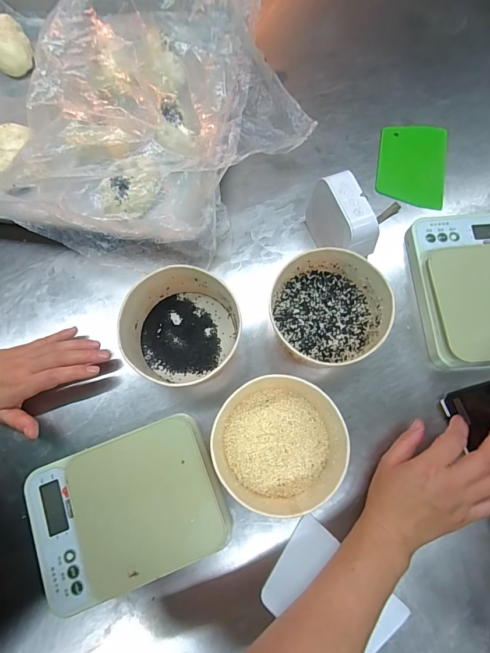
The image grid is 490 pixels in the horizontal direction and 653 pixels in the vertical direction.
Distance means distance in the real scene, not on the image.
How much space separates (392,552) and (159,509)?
8.90 inches

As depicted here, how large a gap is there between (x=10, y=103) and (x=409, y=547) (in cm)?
76.8

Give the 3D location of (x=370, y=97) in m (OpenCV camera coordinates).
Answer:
(0.188, -0.344, 0.541)

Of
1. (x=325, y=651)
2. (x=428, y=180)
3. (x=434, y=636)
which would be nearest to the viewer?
(x=325, y=651)

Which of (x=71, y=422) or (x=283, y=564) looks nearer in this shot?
(x=283, y=564)

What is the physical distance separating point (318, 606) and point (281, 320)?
27.3 centimetres

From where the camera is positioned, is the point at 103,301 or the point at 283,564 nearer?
the point at 283,564

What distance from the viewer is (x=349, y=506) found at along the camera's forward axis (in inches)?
15.25

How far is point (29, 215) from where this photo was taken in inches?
15.68

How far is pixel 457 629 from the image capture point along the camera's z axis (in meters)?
0.35

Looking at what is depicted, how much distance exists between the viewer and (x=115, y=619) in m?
0.37

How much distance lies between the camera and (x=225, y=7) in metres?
0.49

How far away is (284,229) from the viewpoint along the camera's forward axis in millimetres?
482

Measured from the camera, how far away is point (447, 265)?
436mm

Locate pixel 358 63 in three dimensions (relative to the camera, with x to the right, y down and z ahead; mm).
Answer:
(176, -408, 560)

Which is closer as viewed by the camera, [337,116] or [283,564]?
[283,564]

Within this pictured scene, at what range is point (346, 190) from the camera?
391 millimetres

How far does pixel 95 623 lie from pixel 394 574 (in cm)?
30.9

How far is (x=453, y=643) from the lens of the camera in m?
0.35

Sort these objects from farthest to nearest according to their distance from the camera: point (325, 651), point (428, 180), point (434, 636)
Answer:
1. point (428, 180)
2. point (434, 636)
3. point (325, 651)

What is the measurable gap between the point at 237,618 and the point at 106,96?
627 millimetres

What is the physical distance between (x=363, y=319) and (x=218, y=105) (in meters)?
0.34

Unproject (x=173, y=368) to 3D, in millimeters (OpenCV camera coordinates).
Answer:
(-85, 51, 423)
